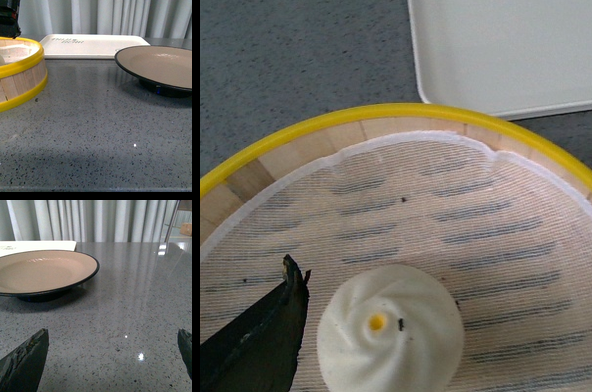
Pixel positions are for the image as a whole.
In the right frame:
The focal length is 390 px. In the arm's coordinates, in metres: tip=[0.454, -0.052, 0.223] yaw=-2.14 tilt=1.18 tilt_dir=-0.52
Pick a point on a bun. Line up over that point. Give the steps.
Bun: at (390, 342)
Spot straight below the gripper: (467, 356)
Offset right in the image ≈ -0.026 m
Offset up in the image ≈ -0.001 m
Image right, in the arm's axes = (cos(yaw), sin(yaw)) = (cos(-2.14), sin(-2.14)) = (-0.539, -0.842)
Image up, in the arm's axes = (-sin(yaw), cos(yaw)) = (0.842, -0.539)
Move = offset right * image right + offset up * image up = -0.026 * (-0.539, -0.842) + (-0.001) * (0.842, -0.539) = (0.013, 0.022) m
Target = tip + move = (0.454, -0.052) + (0.013, 0.022) = (0.467, -0.030) m
Distance to move = sqrt(0.013^2 + 0.022^2) = 0.026 m
Already lined up (within 0.02 m)? 0.026 >= 0.02, so no
